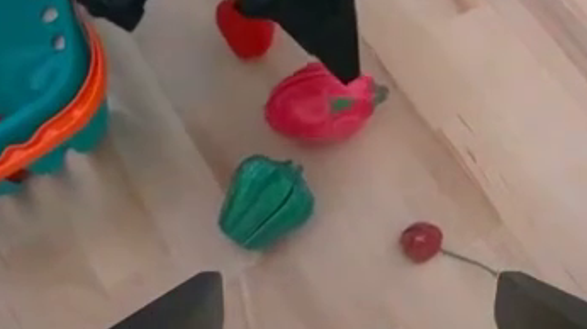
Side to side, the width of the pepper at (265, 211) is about 4.9 cm.
